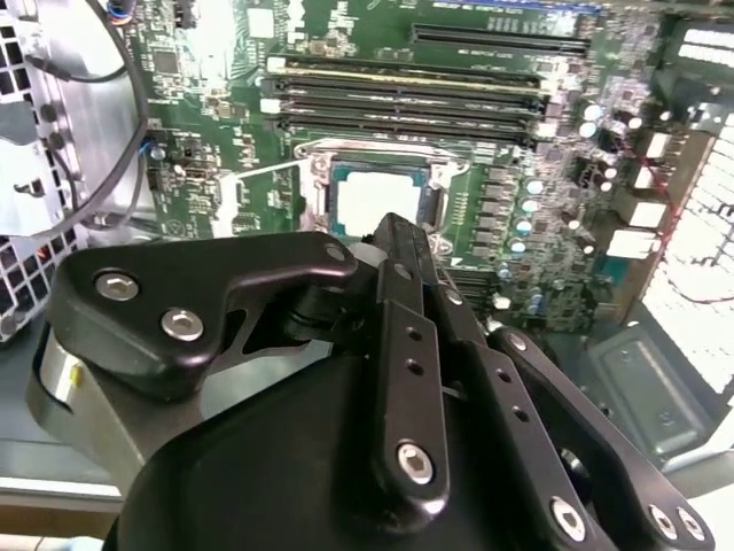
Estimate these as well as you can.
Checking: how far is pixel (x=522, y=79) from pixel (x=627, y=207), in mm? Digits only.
96
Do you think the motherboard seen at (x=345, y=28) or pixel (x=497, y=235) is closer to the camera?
motherboard seen at (x=345, y=28)
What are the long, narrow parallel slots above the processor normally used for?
They are normally used for holding a computer's memory modules.
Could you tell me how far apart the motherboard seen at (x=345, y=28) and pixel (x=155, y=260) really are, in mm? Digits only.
198
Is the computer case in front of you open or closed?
Open
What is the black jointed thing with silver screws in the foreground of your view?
It is your robotic hand or gripper.
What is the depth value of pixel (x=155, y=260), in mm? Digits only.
85
